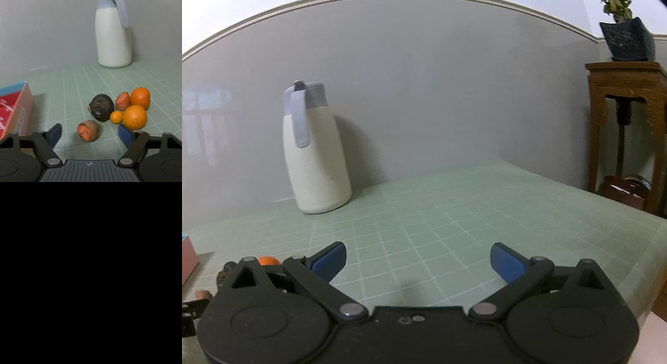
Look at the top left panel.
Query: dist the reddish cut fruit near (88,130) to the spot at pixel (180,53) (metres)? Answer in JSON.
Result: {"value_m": 0.743}
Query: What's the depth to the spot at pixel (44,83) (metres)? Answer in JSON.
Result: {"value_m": 0.388}
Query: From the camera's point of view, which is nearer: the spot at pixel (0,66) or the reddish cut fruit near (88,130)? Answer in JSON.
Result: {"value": "reddish cut fruit near (88,130)"}
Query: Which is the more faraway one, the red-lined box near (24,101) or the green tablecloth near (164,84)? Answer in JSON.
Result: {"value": "green tablecloth"}
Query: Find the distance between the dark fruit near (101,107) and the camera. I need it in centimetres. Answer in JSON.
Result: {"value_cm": 20.9}
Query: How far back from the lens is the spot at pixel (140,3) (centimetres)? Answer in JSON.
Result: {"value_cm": 43.1}
